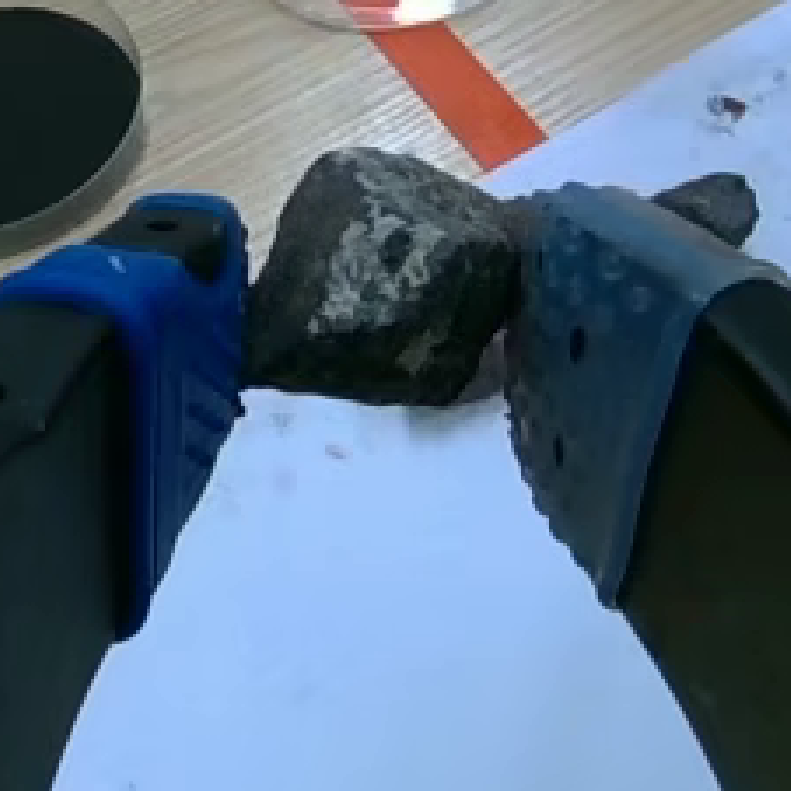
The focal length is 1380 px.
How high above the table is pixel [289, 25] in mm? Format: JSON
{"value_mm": 0}
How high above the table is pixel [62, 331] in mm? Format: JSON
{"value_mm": 192}
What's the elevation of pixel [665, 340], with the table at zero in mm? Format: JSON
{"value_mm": 190}
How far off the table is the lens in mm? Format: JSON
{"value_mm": 287}
